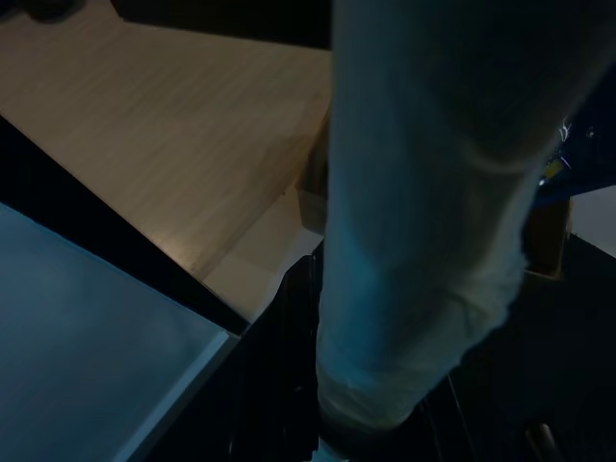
I want to know how far the surface at (372, 166) is from the camera. No need to be exact. Reply in plain English.
In this image, the depth of the surface at (372, 166) is roughly 5 centimetres.
Depth to the surface at (200, 167), please. No need to be exact. Reply in plain English.
Along the camera's viewing axis, the surface at (200, 167) is 92 centimetres out.
How far does the surface at (463, 175) lie from the point of view of this shot? No need to be exact. Reply in plain English.
The depth of the surface at (463, 175) is 4 centimetres.
